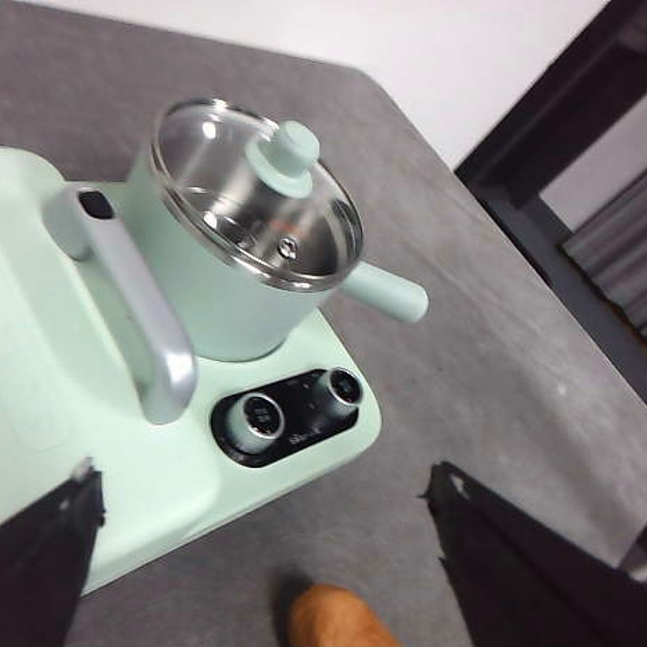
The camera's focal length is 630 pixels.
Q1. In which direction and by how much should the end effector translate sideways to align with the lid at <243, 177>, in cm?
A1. left by 1.6 cm

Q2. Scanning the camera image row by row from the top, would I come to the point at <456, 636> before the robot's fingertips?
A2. no

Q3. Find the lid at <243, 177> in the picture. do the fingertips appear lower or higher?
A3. lower

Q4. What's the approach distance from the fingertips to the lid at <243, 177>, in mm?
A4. 296 mm

